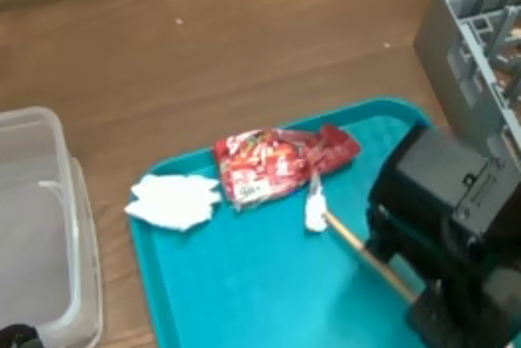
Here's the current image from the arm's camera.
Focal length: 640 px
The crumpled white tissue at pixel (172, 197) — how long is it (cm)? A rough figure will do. 8 centimeters
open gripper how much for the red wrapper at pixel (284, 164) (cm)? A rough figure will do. 6 centimeters
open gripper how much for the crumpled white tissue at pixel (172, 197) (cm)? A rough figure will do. 5 centimeters
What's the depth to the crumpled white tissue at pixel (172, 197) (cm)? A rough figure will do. 56 centimeters
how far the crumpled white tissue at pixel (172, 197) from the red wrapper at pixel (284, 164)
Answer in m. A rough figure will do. 0.11 meters
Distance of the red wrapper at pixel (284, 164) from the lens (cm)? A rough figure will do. 60 centimeters
